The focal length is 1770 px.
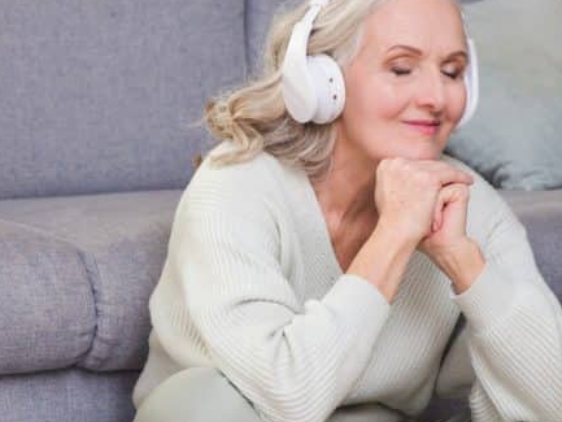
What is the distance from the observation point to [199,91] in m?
2.91

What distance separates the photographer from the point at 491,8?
308 centimetres

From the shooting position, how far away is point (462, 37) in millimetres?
1987

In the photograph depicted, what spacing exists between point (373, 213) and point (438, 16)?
0.25 m

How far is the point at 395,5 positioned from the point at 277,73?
0.53 ft

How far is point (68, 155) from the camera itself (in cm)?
281

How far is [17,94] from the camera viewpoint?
2.78 metres

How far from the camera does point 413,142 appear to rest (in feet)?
6.39

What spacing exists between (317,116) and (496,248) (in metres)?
0.27

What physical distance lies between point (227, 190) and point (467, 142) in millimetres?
1020

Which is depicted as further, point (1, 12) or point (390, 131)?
point (1, 12)

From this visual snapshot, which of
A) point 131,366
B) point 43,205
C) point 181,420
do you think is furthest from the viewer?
point 43,205

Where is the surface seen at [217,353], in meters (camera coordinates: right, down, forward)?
(-0.07, 0.15, 1.81)

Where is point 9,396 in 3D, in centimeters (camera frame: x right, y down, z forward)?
(-33, 22, 212)

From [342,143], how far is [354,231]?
105 mm

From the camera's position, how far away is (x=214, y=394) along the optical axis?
1804mm

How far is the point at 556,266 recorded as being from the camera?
243cm

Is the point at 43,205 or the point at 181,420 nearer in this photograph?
the point at 181,420

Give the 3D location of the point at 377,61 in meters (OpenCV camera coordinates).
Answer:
(0.11, -0.16, 1.94)

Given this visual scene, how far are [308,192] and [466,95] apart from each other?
0.69ft

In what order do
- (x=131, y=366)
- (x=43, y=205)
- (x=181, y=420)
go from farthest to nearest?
(x=43, y=205) > (x=131, y=366) > (x=181, y=420)

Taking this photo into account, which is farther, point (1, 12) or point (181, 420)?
point (1, 12)

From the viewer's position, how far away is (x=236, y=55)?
9.74ft
